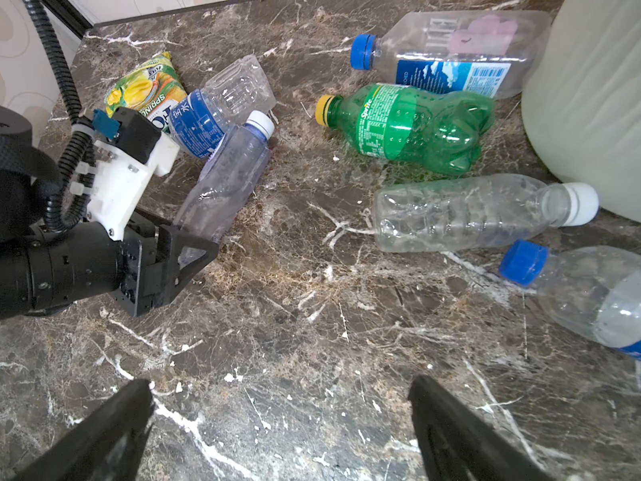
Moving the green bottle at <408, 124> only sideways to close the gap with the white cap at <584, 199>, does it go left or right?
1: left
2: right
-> 2
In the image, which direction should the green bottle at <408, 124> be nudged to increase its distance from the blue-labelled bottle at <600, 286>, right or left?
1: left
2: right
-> 1
